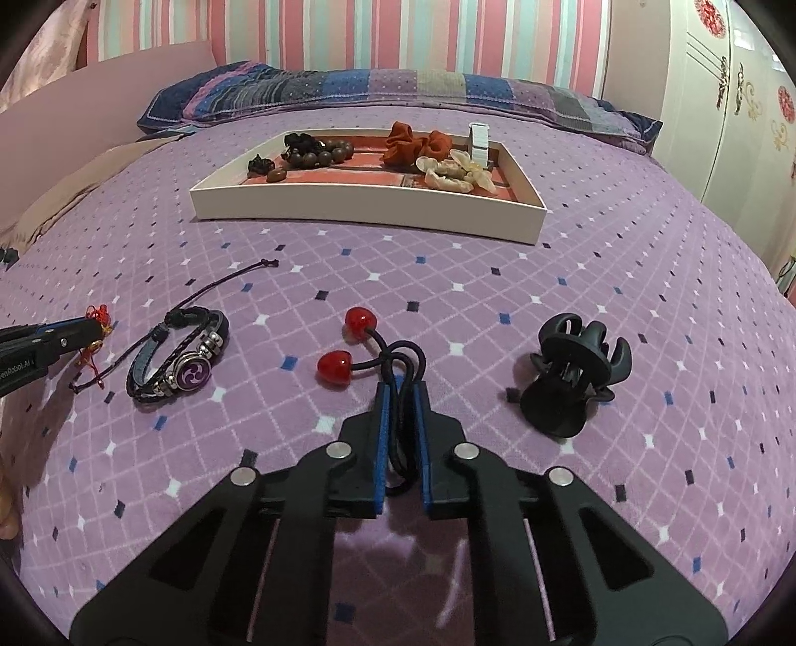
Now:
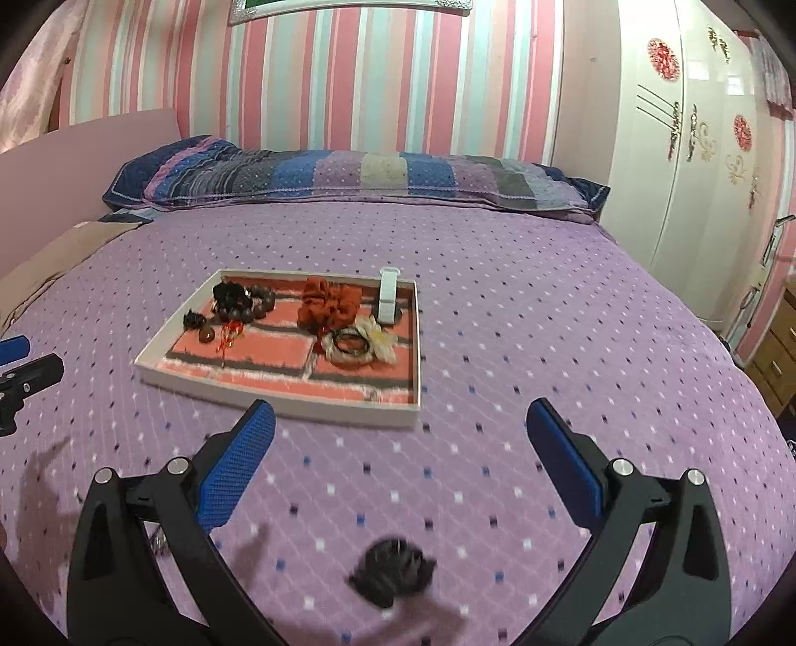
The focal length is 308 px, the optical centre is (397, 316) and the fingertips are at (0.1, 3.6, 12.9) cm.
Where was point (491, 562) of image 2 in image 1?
[656, 379]
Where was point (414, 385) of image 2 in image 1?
[528, 203]
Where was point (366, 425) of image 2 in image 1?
[483, 235]
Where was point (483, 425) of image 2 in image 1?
[600, 253]
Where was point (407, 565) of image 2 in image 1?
[601, 344]
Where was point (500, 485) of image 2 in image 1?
[636, 305]
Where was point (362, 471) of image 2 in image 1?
[491, 273]
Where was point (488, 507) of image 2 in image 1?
[632, 322]
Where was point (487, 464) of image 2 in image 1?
[616, 285]
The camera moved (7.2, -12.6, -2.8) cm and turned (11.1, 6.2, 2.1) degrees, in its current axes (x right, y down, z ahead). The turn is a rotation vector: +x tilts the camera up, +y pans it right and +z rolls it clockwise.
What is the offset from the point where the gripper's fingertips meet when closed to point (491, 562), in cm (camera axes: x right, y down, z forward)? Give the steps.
In image 1: (656, 379)
Lens distortion: too large to triangulate
Depth ~ 16.8 cm
Right of the camera ~ 7.1 cm
Down from the camera ~ 18.5 cm
From the fingertips = (right, down, depth) - fingertips = (7.1, 18.5, 16.8) - (0.1, 3.6, 12.9) = (7.0, 14.9, 3.9) cm
Is that point where the fingertips would close? no
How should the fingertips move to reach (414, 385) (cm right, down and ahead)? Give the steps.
In image 1: (528, 203)
Lens distortion: too large to triangulate
Depth ~ 30.5 cm
Right of the camera ~ 1.7 cm
Down from the camera ~ 7.0 cm
From the fingertips = (right, down, depth) - fingertips = (1.7, 7.0, 30.5) - (0.1, 3.6, 12.9) = (1.6, 3.4, 17.6) cm
Is that point where the fingertips would close? no
